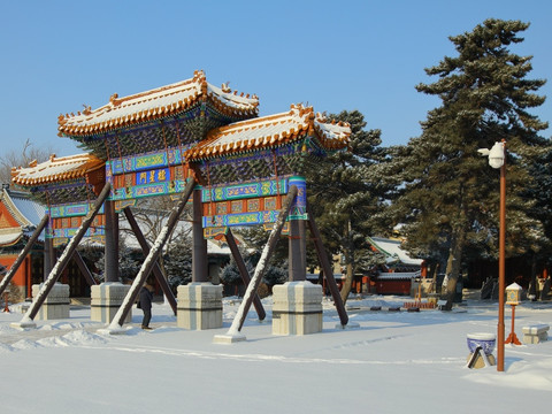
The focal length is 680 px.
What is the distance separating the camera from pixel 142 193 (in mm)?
18519

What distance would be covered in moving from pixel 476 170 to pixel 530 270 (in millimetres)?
14013

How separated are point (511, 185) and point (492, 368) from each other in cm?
1860

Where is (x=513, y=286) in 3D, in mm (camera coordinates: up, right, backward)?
(-1460, 4333, -12596)

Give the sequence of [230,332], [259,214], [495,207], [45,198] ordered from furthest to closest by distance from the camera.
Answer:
[495,207] → [45,198] → [259,214] → [230,332]

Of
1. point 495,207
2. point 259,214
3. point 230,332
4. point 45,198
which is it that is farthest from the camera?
point 495,207

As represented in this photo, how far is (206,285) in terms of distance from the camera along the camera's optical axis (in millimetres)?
17047

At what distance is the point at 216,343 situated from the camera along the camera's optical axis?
536 inches

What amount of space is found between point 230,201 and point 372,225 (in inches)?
584

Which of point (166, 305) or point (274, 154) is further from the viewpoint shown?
point (166, 305)

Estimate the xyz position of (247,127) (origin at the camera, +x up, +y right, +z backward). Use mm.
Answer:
(1984, -703, -16908)

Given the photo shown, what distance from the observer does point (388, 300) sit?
1501 inches

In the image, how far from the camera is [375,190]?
3076 centimetres

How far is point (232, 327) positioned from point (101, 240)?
733cm

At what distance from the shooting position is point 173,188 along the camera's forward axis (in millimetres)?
17814

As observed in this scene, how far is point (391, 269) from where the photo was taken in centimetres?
5391

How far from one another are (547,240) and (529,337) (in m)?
15.1

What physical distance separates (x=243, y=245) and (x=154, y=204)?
8.68m

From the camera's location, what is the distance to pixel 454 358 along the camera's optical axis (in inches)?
443

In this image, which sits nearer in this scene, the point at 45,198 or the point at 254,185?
the point at 254,185

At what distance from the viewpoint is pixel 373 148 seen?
32756 mm

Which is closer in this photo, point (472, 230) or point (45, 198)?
point (45, 198)

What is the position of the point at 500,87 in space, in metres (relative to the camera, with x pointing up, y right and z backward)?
(4.67, 8.82, -27.06)
